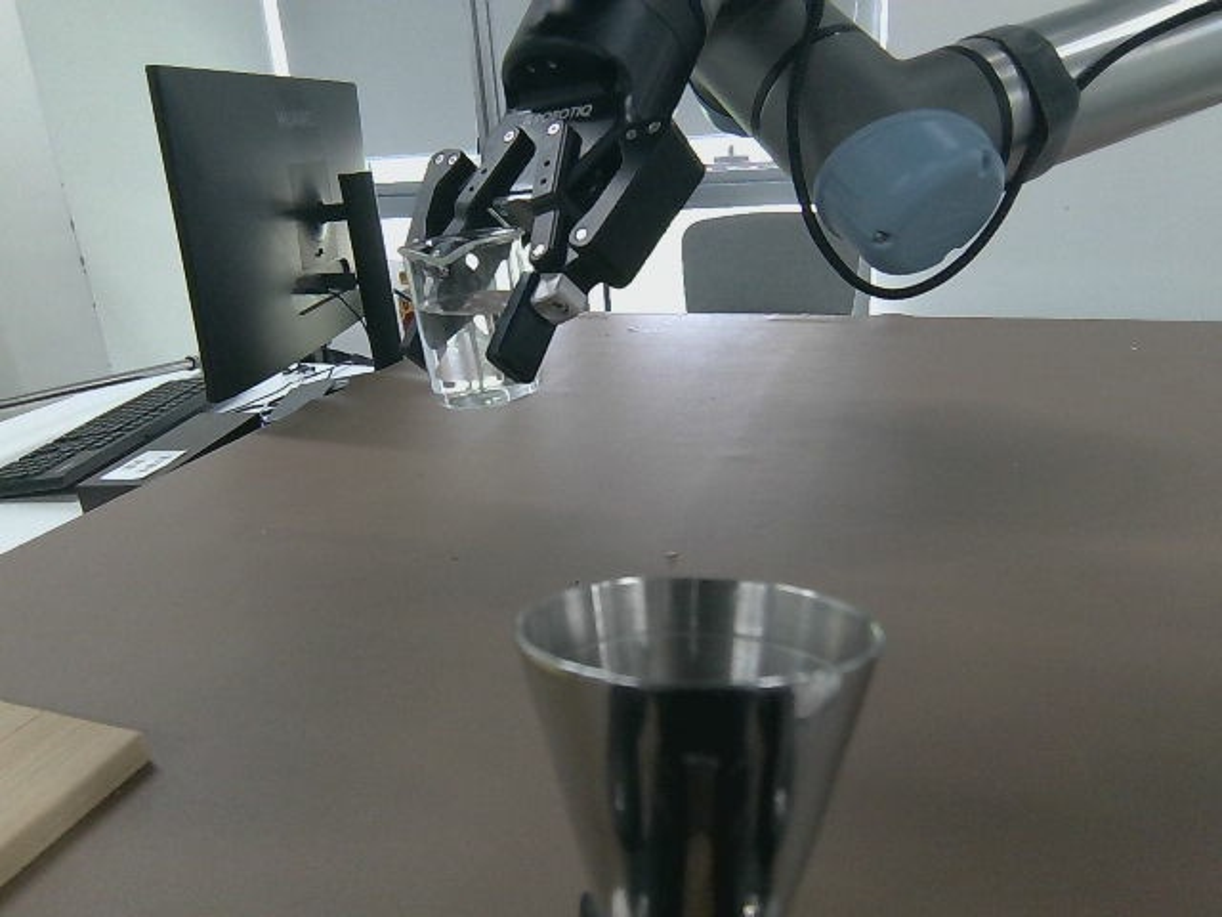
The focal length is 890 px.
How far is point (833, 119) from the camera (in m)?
0.42
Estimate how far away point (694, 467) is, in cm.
73.9
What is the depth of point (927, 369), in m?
0.96
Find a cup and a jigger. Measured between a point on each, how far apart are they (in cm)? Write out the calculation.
Cup: at (461, 276), depth ≈ 33.8 cm
Jigger: at (697, 702), depth ≈ 12.4 cm
Offset across the image ≈ 12.6 cm
Depth offset = 33.8 − 12.4 = 21.4 cm
Straight-line distance = √(offset across the image² + depth offset²) = √(12.6² + 21.4²) = 24.8 cm
